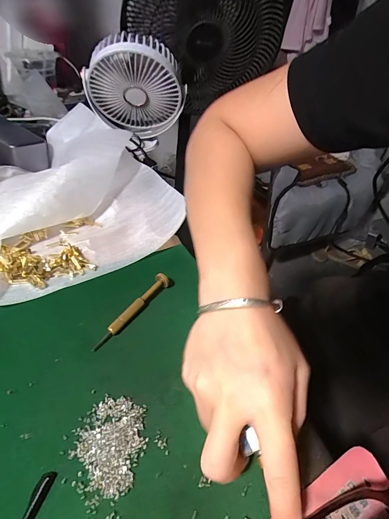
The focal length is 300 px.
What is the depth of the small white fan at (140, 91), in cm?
49.7
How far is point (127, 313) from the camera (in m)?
0.271
